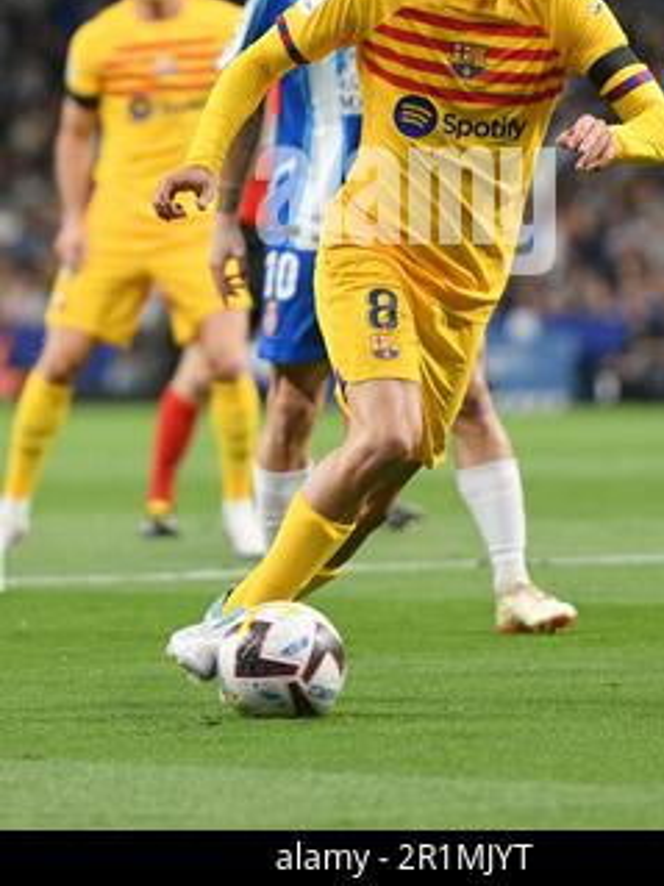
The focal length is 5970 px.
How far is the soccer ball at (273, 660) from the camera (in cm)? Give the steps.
Endpoints: (216, 662), (346, 662)
Actual span ~ 31.7 cm
Span in the image = 346 - 216 = 130 px
Distance = focal length * actual span / span in the image = 5970 * 31.7 / 130 = 1455.8 cm
